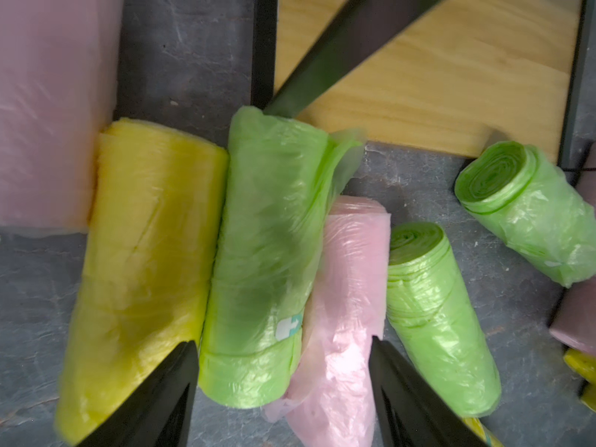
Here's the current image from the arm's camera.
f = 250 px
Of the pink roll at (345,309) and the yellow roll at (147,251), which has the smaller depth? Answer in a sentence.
Comparing the pink roll at (345,309) and the yellow roll at (147,251), the smaller distance from the camera belongs to the yellow roll.
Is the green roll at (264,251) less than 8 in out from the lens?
yes
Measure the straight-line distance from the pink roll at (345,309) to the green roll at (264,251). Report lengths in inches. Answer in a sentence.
Between the pink roll at (345,309) and the green roll at (264,251), the distance is 2.2 in.
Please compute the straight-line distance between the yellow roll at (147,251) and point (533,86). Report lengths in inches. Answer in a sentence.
Going straight from the yellow roll at (147,251) to point (533,86) covers 12.2 in.
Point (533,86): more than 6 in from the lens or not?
yes
